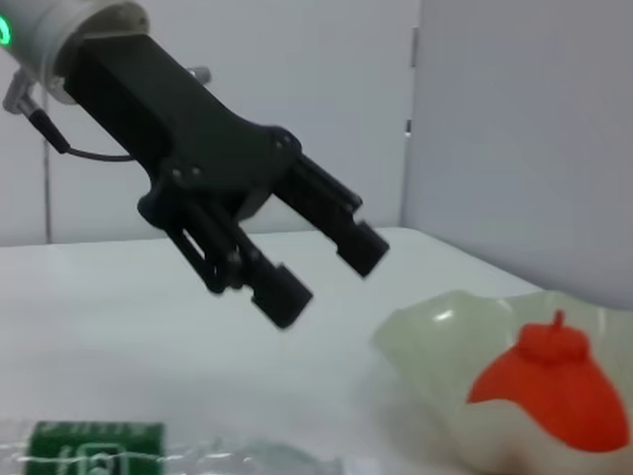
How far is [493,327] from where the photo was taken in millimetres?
578

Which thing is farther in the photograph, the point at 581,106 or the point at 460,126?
the point at 460,126

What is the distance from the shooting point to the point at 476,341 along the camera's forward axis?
57.0 cm

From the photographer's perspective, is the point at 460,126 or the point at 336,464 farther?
the point at 460,126

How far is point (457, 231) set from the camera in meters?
0.935

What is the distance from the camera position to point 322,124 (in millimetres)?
950

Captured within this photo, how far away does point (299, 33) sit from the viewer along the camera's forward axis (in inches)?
35.85

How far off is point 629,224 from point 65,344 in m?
0.460

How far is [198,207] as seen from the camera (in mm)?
373

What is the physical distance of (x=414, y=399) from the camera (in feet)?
1.843

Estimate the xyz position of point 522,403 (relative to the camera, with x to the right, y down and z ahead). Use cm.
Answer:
(10.5, 8.5, 45.0)

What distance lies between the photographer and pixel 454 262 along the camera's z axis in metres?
0.889

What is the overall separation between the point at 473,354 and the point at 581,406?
12.3cm

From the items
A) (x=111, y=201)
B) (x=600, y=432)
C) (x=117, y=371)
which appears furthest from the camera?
(x=111, y=201)

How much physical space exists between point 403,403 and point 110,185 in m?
0.440

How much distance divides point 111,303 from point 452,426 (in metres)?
0.345

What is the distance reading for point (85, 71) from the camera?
0.398 m

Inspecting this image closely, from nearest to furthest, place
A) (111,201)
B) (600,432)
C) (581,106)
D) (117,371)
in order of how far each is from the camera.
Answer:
(600,432) → (117,371) → (581,106) → (111,201)

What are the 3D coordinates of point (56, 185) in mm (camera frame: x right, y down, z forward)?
(-254, -51, 850)

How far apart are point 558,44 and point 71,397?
517 millimetres

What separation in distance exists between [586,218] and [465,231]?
17.0 centimetres

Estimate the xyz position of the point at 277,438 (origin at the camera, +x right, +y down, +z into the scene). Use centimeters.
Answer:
(-2.2, 11.4, 49.8)

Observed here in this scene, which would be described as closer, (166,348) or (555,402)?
(555,402)
